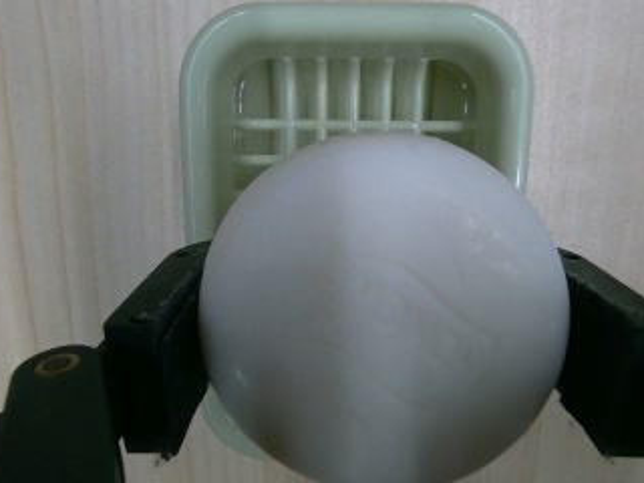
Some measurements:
Q: Find the distance between the pale green slatted basket at (202, 121) and the camera. (Unit: centimetres)
A: 10.8
Q: How far from the camera would you say point (244, 129) is? (Unit: centimetres)
A: 12.1
Q: Say which is more distant from the camera: point (133, 151) or point (393, 39).
A: point (133, 151)
Q: From where the camera sits, does point (618, 166) lie nearer than point (538, 274)?
A: No
Q: the depth at point (401, 369)? (Unit: centimetres)
A: 6.7
Q: Distance of point (180, 357) from the lens? (Unit: centimetres)
A: 7.3
Q: Tell me how far it is between point (244, 129) and the pale green slatted basket at (202, 121). (Unit: centimetres)
A: 1.5
Q: Estimate the real-world distance between point (133, 151) and point (180, 357). (Unit: centimetres)
A: 9.1
